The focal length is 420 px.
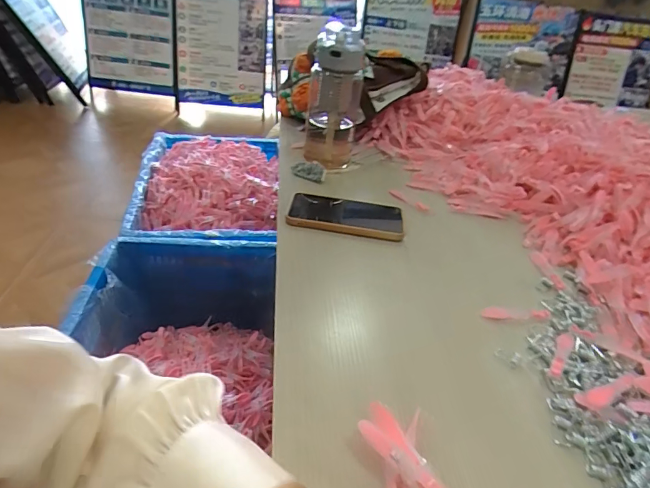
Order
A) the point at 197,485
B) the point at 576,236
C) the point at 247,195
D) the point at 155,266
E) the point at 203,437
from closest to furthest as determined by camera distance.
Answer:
the point at 197,485, the point at 203,437, the point at 576,236, the point at 155,266, the point at 247,195

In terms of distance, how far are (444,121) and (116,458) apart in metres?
0.757

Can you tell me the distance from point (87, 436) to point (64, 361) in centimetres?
4.8

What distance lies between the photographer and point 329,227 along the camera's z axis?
53.7 cm

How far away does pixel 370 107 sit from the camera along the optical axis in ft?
2.577

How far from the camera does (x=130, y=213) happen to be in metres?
1.099

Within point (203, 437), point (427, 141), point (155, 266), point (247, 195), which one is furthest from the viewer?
point (247, 195)

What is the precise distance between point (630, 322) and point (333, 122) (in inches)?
18.80

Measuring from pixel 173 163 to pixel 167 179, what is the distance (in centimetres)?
9.6

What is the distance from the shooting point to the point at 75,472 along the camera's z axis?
256mm

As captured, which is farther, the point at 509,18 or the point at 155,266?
the point at 509,18

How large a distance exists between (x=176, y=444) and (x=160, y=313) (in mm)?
928

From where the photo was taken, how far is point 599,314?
0.459m

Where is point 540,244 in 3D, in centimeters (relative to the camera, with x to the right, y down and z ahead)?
(29.3, 0.1, 56.6)

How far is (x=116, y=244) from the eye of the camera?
979 mm

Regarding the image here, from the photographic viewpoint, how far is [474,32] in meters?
2.414

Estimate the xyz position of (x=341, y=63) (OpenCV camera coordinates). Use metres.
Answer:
(0.024, -0.257, 0.592)

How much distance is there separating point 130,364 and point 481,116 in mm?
779

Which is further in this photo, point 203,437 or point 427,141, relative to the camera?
point 427,141

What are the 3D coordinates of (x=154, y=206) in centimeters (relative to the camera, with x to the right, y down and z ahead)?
(-47.6, -10.6, 116.1)

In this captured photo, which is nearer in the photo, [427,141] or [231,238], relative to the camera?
[427,141]

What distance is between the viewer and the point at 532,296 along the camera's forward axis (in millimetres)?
488

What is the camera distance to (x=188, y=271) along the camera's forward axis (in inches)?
41.68
